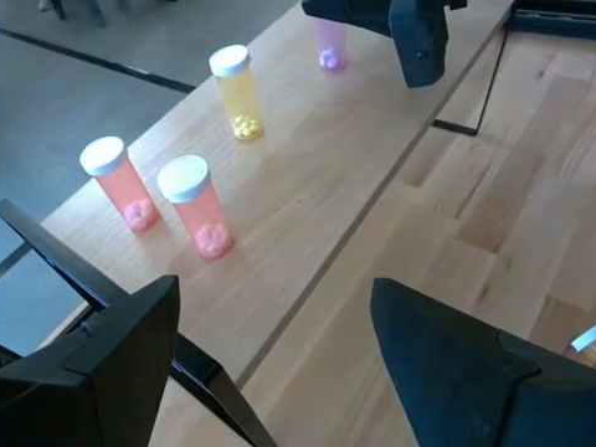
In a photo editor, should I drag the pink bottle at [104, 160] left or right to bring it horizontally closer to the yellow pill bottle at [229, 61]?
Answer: Right.
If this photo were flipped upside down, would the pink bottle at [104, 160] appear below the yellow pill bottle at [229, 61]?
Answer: No.
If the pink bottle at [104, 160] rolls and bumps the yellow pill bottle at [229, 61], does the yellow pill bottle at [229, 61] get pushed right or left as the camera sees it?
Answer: Right.
